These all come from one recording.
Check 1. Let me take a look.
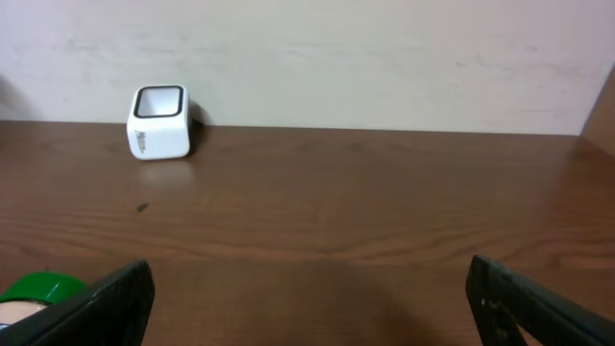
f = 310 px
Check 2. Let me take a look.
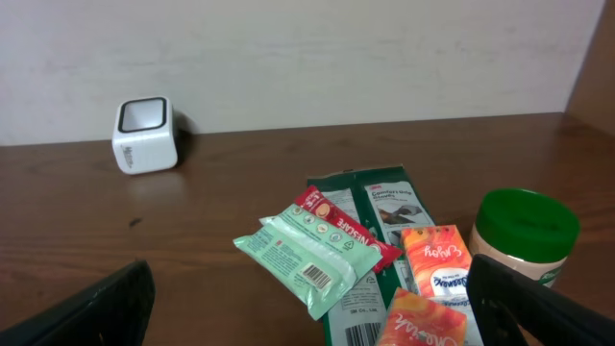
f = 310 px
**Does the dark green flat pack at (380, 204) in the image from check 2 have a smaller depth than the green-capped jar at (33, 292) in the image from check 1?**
No.

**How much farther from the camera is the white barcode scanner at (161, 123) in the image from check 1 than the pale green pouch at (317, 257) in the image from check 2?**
7.0in.

